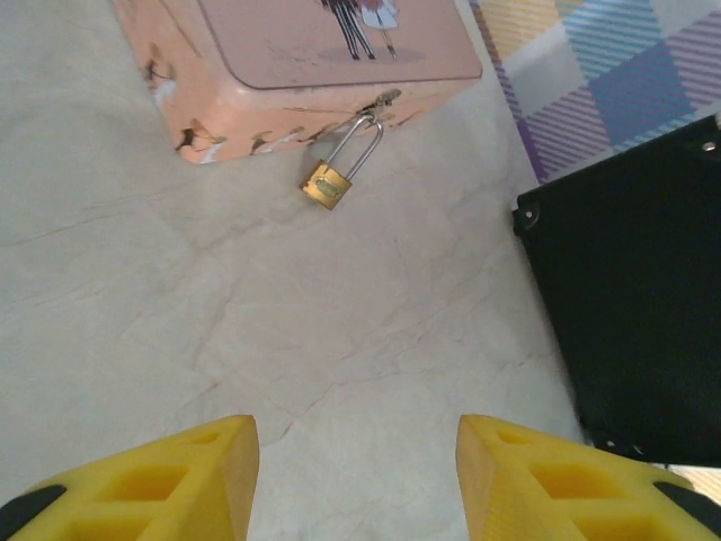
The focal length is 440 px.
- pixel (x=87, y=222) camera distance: 23.3 centimetres
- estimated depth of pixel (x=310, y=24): 25.2 centimetres
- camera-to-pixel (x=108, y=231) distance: 23.8 centimetres
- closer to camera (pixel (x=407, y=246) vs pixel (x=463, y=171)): pixel (x=407, y=246)
